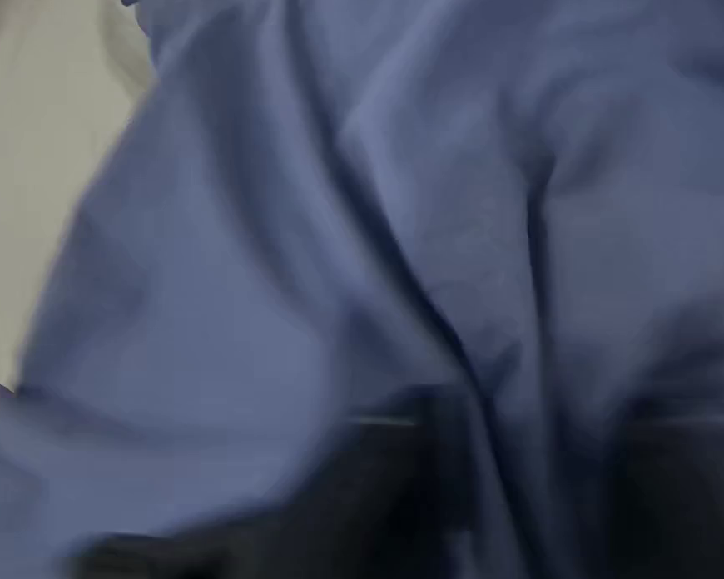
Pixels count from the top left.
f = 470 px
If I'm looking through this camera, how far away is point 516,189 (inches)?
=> 5.5 in.
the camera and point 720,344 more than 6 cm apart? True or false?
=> True.
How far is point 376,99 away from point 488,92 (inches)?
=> 1.6 in.
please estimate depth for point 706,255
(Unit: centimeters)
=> 12.1 cm.
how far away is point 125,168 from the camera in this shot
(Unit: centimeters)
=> 17.7 cm.
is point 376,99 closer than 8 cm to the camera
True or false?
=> False.
